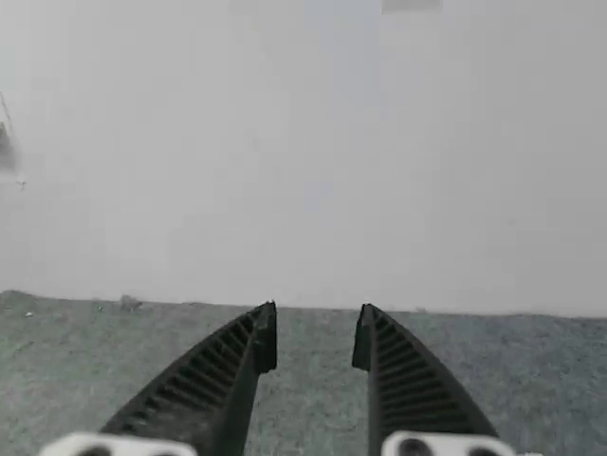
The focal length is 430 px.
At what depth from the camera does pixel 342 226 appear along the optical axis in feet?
1.784

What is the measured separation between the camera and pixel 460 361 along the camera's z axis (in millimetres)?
453

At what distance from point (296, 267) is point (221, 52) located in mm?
283

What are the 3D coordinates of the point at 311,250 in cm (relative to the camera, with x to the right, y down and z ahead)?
(-0.1, 2.9, 56.6)

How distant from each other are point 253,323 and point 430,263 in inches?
17.38

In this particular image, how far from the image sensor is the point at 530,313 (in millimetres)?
523

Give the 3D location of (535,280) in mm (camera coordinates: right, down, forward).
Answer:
(263, 62, 506)

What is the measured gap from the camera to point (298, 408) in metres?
0.408

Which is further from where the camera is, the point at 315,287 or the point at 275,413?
the point at 315,287

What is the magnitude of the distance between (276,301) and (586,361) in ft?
1.219

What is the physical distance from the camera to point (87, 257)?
26.35 inches

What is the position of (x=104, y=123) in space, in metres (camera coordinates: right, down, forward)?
(-0.279, -0.142, 0.578)

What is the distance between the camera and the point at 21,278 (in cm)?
71.8

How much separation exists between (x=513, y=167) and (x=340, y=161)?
0.193 m

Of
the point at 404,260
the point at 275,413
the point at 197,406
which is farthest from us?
the point at 404,260

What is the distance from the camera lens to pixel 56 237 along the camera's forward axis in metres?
0.671

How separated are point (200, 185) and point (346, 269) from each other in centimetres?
22.6

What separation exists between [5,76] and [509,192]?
26.49 inches

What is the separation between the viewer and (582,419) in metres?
0.365

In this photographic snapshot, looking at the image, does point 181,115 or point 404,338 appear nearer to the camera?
point 404,338

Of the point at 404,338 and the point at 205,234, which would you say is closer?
the point at 404,338

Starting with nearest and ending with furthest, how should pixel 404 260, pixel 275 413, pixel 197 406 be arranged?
pixel 197 406 < pixel 275 413 < pixel 404 260

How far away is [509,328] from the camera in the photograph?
0.505 meters
